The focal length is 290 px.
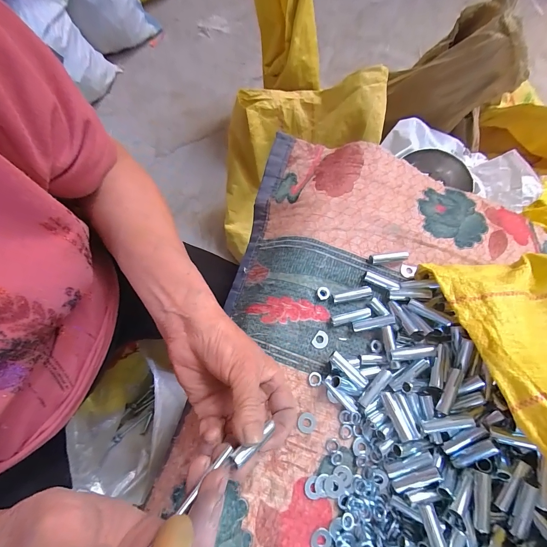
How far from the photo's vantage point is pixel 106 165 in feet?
0.917

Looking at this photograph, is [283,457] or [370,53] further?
[370,53]

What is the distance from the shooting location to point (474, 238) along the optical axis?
0.344 m

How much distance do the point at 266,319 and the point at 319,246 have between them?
100mm

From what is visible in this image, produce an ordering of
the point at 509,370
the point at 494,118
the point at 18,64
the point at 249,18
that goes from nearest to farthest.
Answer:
the point at 18,64 → the point at 509,370 → the point at 494,118 → the point at 249,18

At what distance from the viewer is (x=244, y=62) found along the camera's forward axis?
0.970 meters

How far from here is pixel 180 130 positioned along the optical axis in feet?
3.022

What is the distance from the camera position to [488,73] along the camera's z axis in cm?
56.8

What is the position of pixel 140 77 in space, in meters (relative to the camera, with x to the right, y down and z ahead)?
(-0.393, -0.576, 0.899)

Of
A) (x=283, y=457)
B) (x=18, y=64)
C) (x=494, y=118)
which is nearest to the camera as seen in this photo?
(x=18, y=64)

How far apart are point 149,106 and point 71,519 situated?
1020mm

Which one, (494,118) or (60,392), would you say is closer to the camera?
(60,392)

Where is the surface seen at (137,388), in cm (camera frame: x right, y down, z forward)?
(-30.1, 25.7, 64.5)

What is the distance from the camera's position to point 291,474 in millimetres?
266

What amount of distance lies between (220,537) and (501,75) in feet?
2.720

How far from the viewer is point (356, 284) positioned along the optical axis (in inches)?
12.68

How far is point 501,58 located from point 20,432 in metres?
0.893

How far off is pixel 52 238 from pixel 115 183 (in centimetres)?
8.6

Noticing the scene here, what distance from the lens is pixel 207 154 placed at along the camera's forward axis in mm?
906

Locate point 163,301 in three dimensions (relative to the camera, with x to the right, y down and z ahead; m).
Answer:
(-0.097, 0.025, 0.260)

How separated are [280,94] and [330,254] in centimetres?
49.6

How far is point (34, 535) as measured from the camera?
14.4 cm

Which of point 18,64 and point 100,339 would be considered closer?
point 18,64
